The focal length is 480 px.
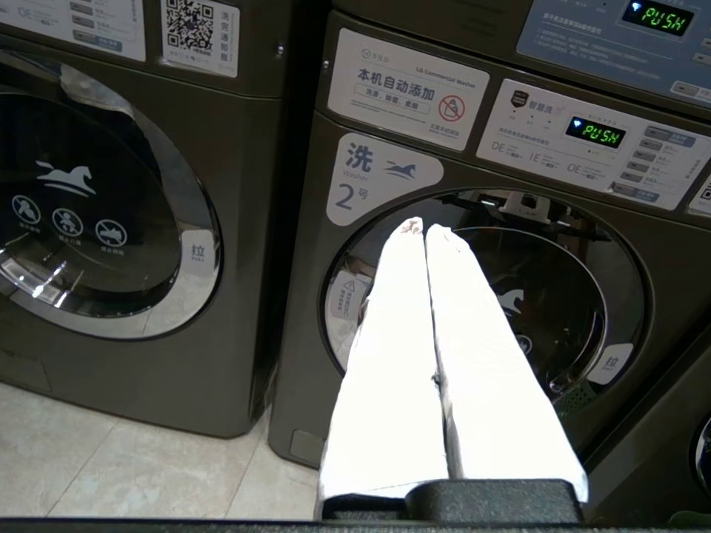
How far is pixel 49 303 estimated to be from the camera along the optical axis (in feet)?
3.189

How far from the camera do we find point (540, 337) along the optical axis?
0.822 metres

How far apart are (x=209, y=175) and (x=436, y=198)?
1.136ft

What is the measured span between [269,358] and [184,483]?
33.7 cm

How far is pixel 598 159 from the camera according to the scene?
1.986 feet

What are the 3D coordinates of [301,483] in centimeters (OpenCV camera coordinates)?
(-12.7, 51.6, 115.4)

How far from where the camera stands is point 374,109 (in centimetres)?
63.3

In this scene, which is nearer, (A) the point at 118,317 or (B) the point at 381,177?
(B) the point at 381,177

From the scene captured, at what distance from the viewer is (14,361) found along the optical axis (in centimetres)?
113.3

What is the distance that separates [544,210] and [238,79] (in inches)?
17.88

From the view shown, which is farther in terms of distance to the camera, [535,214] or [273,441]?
[273,441]

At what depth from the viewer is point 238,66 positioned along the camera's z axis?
2.117 feet

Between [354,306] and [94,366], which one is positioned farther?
[94,366]

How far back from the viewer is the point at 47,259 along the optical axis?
92.4cm

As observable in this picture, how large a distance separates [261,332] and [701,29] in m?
0.850

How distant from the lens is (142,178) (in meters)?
0.784

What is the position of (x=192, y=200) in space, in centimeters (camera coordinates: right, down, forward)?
(-25.7, -10.5, 78.7)

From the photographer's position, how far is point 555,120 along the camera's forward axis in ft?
1.926

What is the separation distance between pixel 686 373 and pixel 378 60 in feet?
2.414

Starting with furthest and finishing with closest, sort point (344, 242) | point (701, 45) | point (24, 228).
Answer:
point (24, 228) → point (344, 242) → point (701, 45)

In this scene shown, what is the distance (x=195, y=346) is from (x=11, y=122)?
490 mm

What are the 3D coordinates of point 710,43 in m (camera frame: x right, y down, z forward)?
(0.386, -0.243, 0.508)

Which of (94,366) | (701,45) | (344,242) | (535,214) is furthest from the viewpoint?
(94,366)
